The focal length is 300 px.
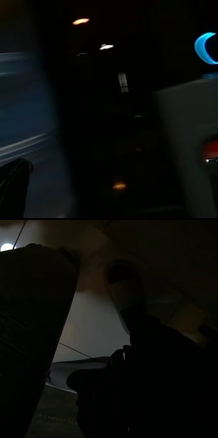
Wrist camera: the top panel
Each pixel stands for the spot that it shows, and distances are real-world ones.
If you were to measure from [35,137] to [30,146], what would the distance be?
16 mm

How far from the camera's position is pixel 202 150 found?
0.334 meters

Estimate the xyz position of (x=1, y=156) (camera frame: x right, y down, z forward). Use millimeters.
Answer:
(-119, 53, 326)

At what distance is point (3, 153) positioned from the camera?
329mm

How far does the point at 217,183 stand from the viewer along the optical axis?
10.3cm

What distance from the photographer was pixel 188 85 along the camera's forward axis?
33.1 centimetres

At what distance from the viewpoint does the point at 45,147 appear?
1.265ft

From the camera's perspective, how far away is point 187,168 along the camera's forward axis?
0.355m

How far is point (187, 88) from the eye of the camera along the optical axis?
332mm

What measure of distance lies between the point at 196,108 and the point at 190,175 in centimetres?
8.2

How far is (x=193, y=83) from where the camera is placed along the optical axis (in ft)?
1.077

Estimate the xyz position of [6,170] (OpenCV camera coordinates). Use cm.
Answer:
(-3.1, 1.8, 8.8)

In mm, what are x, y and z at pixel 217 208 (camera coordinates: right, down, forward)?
(36, 33, 101)

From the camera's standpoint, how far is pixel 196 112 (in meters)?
0.332
